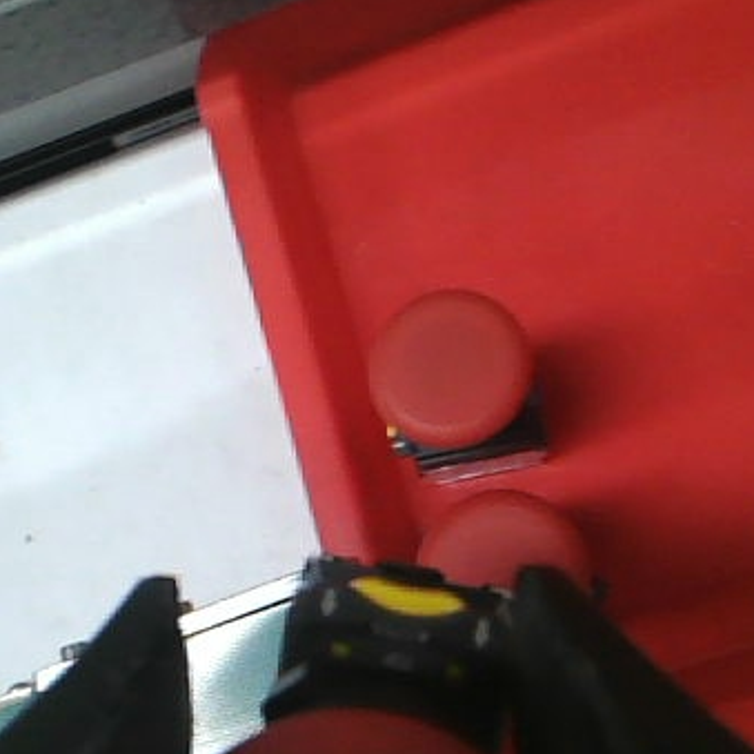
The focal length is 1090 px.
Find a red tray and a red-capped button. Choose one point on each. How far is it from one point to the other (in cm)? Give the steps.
Red tray: at (748, 163), depth ≈ 33.0 cm
Red-capped button: at (452, 363), depth ≈ 25.4 cm
Gap across the image ≈ 11.3 cm
Depth gap = 33.0 - 25.4 = 7.6 cm
Total distance = sqrt(gap across the image^2 + depth gap^2) = sqrt(11.3^2 + 7.6^2) = 13.6 cm
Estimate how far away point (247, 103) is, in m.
0.344
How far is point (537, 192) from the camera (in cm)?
34.2
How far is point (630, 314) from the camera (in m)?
0.324
